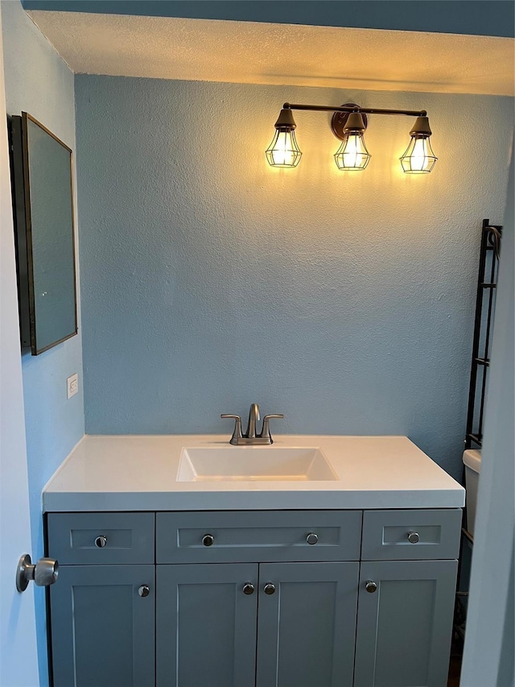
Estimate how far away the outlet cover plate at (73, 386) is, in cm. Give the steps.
Edge pixels: (72, 374), (72, 397)
Real span ≈ 9.0 cm
Span in pixels = 397 - 374 = 23 px
Focal length ≈ 530 px
Depth = focal length × real span / span in pixels = 530 × 9.0 / 23 = 207.4 cm
